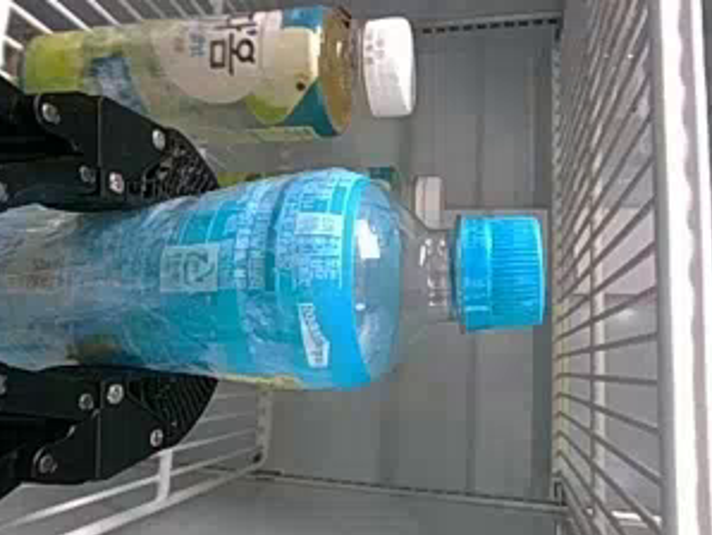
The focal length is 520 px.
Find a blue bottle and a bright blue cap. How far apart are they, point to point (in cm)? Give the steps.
Blue bottle: at (273, 280), depth ≈ 12.5 cm
Bright blue cap: at (500, 254), depth ≈ 14.0 cm
Gap in the image plane ≈ 5.8 cm
Depth gap = 14.0 - 12.5 = 1.5 cm
Straight-line distance = √(gap in the image plane² + depth gap²) = √(5.8² + 1.5²) = 6.0 cm
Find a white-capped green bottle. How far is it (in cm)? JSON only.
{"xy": [261, 77], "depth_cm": 21.4}
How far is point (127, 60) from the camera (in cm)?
22.4
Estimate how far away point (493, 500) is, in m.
0.446
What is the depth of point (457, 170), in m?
0.536
